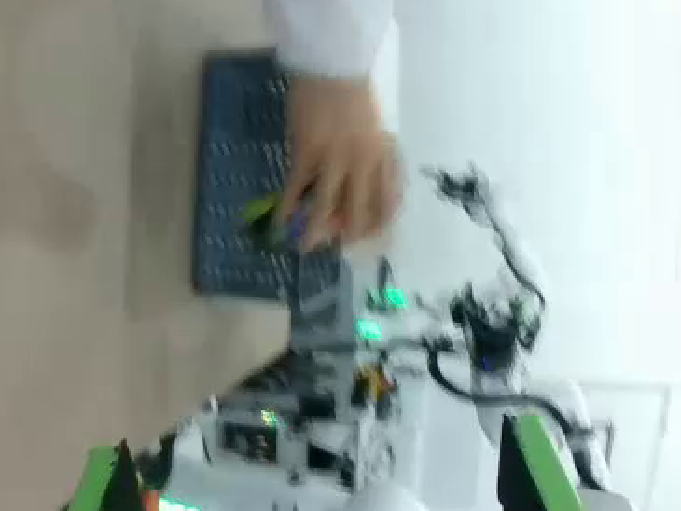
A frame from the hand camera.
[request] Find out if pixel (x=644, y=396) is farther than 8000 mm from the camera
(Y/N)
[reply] N
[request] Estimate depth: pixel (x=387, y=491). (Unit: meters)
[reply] I'd say 0.879 m.
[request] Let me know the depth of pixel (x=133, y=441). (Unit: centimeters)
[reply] I'd estimate 62.1 cm.
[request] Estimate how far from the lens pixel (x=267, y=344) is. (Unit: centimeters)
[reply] Close to 103.3 cm.
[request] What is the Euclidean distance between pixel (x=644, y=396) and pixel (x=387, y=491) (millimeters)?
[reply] Looks like 3797 mm.
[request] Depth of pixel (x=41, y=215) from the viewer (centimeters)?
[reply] The depth is 46.1 cm.
